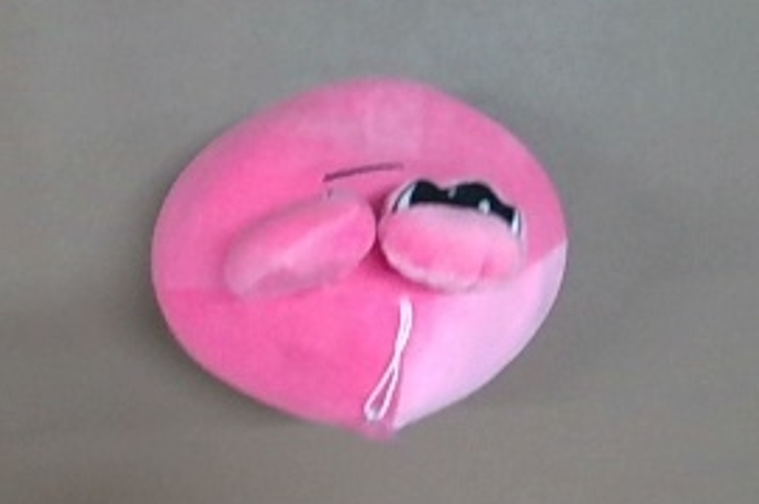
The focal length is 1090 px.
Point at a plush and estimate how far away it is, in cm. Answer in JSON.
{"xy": [362, 245], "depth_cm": 41.7}
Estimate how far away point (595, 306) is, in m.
0.587
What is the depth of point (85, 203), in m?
0.582
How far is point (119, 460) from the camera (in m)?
0.614
